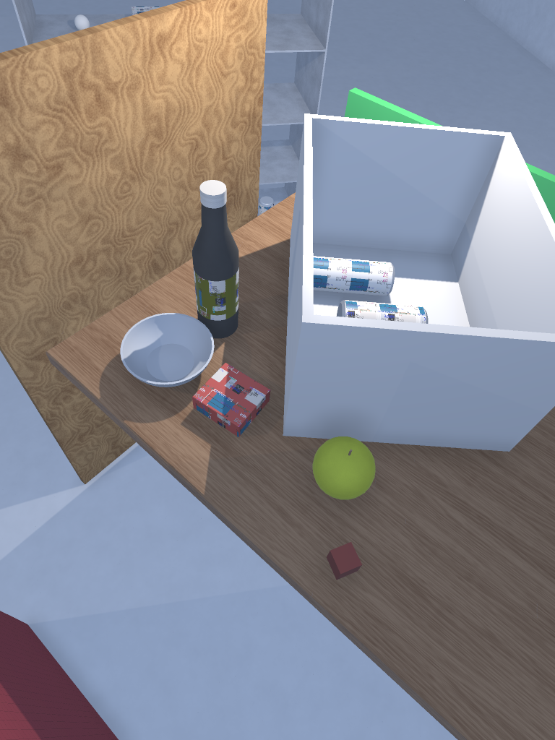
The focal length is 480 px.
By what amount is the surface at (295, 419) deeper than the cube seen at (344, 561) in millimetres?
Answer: 79 mm
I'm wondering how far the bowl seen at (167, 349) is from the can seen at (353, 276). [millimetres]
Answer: 303 mm
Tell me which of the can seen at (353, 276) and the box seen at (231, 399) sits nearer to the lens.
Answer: The box
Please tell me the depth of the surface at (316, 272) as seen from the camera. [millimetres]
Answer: 748 mm
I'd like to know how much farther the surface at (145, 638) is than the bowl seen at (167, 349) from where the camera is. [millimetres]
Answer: 456 mm
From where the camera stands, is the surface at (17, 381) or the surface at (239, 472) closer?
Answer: The surface at (239, 472)
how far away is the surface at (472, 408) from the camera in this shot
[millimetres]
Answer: 560 mm
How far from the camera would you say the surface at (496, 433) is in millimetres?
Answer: 604 mm
